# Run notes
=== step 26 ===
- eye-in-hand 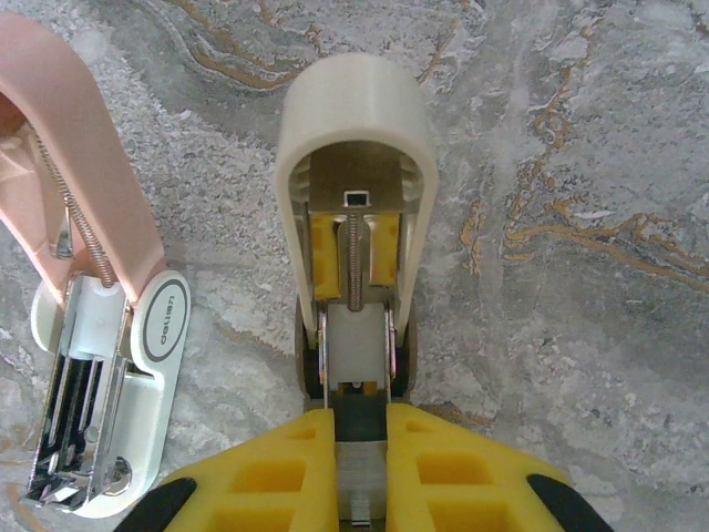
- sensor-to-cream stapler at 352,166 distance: 6.6 centimeters
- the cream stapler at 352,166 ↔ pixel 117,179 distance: 5.1 centimeters
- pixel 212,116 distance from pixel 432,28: 7.1 centimeters
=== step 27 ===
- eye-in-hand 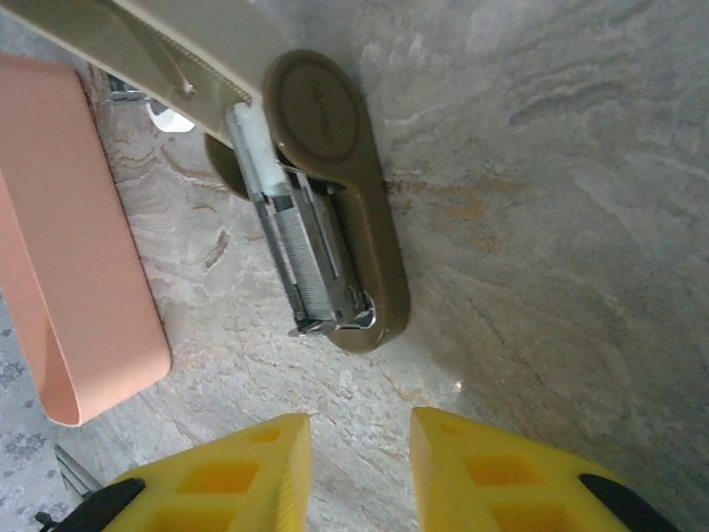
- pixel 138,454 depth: 31.0 centimeters
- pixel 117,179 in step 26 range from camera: 8.5 centimeters
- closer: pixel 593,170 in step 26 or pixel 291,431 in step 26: pixel 291,431 in step 26
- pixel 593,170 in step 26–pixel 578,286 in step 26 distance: 3.4 centimeters
